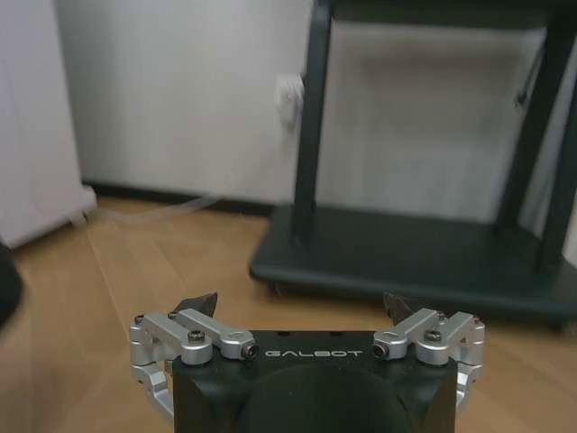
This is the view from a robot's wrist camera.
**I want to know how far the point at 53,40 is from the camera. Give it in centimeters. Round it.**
80 cm

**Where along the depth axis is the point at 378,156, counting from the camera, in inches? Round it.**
39 in

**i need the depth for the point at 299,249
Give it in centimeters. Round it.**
77 cm

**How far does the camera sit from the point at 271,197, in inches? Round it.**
44 in

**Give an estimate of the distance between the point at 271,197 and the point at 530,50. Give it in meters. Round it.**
0.77 m

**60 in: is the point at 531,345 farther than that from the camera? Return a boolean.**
false

